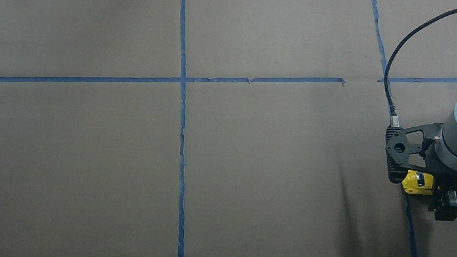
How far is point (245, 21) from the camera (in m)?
0.944
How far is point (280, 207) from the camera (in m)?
0.813
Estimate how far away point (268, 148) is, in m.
0.850
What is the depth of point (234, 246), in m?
0.789
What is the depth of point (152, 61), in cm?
90.8
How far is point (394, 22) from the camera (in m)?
0.945
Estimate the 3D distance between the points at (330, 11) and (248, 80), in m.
0.243
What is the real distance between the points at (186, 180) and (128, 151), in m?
0.120
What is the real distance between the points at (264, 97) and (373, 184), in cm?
25.5
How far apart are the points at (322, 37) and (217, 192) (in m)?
0.388
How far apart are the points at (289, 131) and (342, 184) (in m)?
0.133
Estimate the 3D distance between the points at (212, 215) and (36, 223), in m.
0.303
